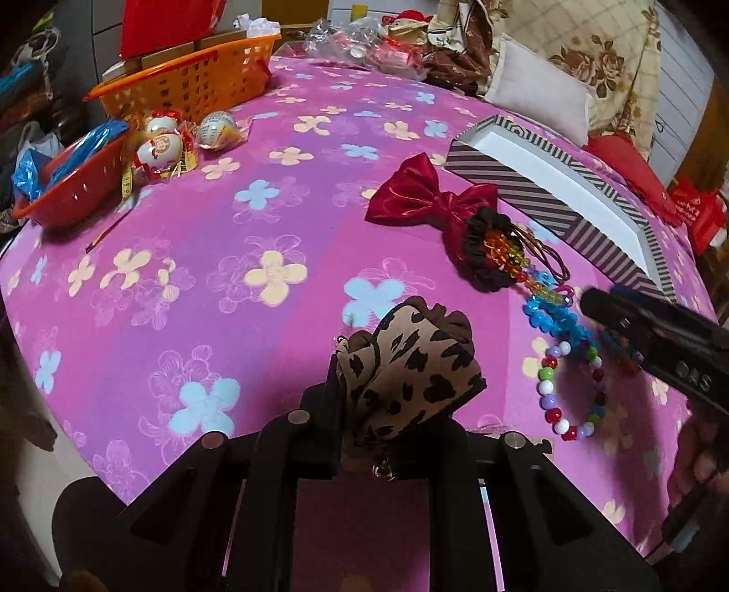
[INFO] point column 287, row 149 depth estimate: 258 mm
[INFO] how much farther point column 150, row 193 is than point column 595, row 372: 66 mm
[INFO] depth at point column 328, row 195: 216 mm
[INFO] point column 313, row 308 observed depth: 156 mm
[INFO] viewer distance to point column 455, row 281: 179 mm
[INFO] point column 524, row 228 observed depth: 215 mm
